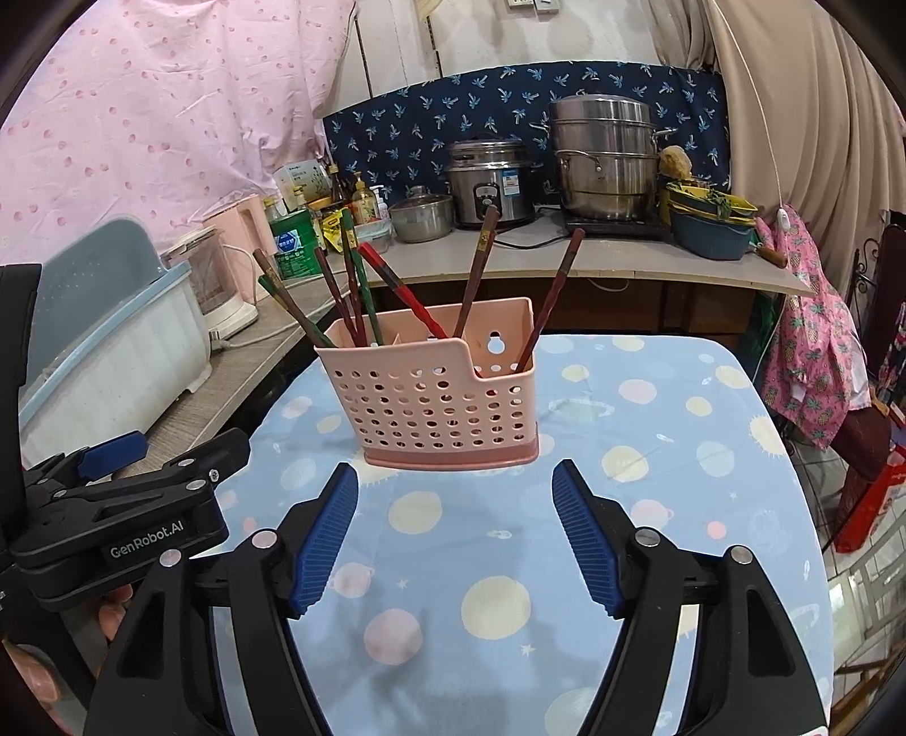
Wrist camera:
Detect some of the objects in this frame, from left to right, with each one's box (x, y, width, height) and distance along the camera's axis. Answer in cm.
chopstick: [253, 249, 82, 99], 28.7 cm
sauce bottle: [262, 196, 21, 27], 91.7 cm
green canister: [270, 207, 50, 72], 73.9 cm
pink plastic basket: [316, 298, 223, 172], 29.8 cm
sauce bottle: [328, 164, 21, 40], 104.4 cm
chopstick: [358, 242, 90, 97], 21.6 cm
silver cooking pot: [388, 186, 66, 57], 87.7 cm
silver rice cooker: [445, 139, 90, 89], 81.2 cm
chopstick: [453, 205, 46, 132], 26.2 cm
chopstick: [514, 228, 71, 145], 27.1 cm
silver cooking pot: [550, 95, 124, 125], 62.3 cm
yellow plastic basket: [666, 182, 92, 39], 52.6 cm
blue plastic basin: [670, 209, 84, 51], 57.8 cm

